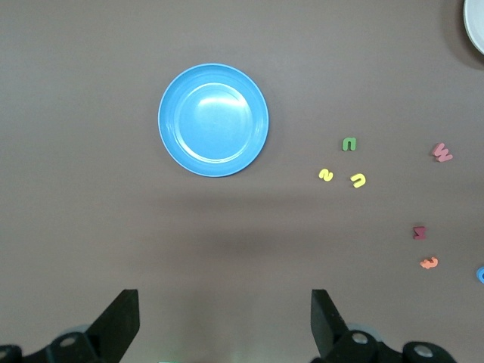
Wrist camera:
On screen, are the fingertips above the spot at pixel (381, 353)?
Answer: yes
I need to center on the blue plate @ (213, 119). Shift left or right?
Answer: left
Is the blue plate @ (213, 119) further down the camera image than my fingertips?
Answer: no
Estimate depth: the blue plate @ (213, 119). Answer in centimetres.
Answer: 53.7
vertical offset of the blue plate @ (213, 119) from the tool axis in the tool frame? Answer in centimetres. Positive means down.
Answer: -14.8
